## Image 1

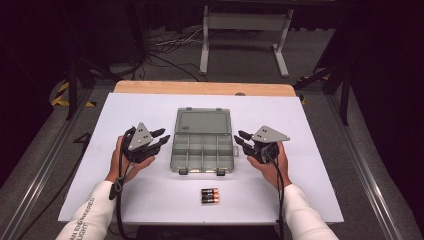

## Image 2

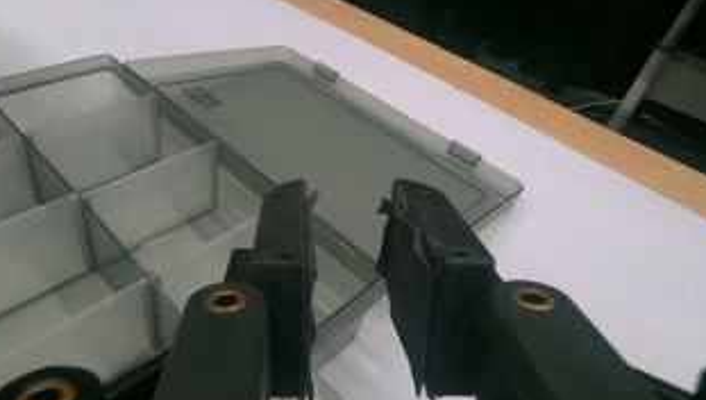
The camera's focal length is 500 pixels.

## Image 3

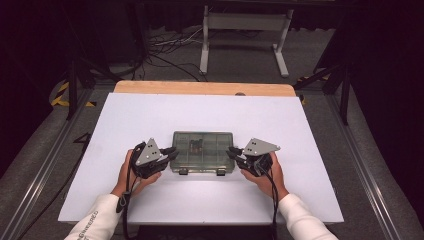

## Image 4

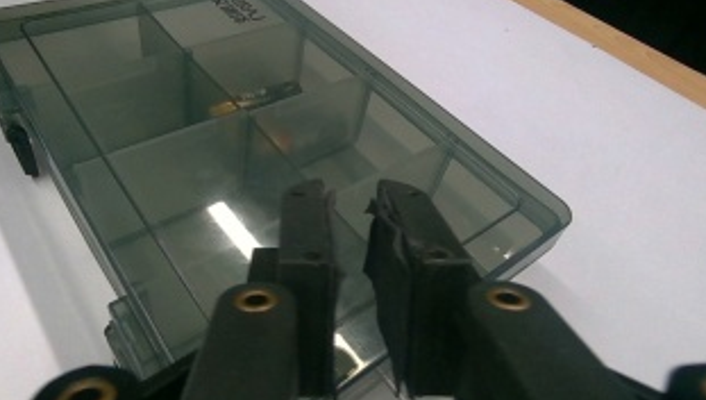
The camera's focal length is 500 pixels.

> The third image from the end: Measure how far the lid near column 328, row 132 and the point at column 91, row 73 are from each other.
139 mm
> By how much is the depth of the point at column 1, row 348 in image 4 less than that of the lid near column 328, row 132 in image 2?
163 mm
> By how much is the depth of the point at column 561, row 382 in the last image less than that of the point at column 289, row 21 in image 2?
372 mm
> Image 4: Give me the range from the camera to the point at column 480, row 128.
274 mm
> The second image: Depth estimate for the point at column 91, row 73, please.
249 mm
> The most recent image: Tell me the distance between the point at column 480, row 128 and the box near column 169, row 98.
163 mm
